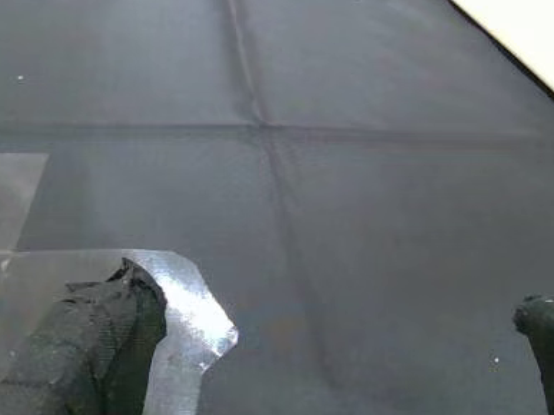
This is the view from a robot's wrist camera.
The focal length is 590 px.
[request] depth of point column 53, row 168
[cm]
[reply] roughly 21.1 centimetres
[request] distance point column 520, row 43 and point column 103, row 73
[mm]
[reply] roughly 238 millimetres
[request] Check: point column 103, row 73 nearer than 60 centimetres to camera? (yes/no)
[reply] yes
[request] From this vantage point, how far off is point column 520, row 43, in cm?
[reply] roughly 34.4 centimetres
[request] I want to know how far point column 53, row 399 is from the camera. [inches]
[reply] roughly 2.5 inches
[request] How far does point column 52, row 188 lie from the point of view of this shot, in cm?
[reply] roughly 20.1 centimetres
